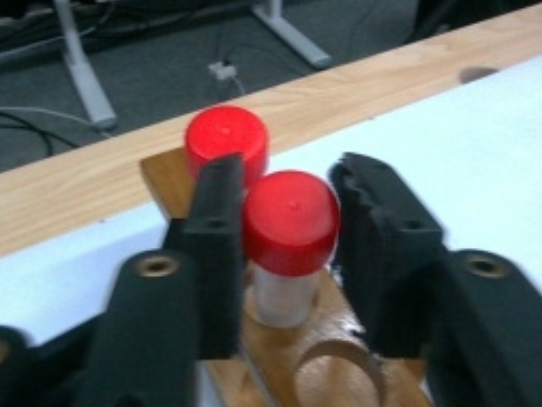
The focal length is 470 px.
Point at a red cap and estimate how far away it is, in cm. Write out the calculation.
Pixel: (290, 215)
Edge pixels: (290, 172), (290, 275)
Span in the image = 275 − 172 = 103 px
Real span ≈ 1.9 cm
Depth = focal length × real span ÷ span in the image = 470 × 1.9 ÷ 103 = 8.7 cm
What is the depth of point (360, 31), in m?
1.743
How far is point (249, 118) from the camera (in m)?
0.101
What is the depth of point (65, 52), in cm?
161.4
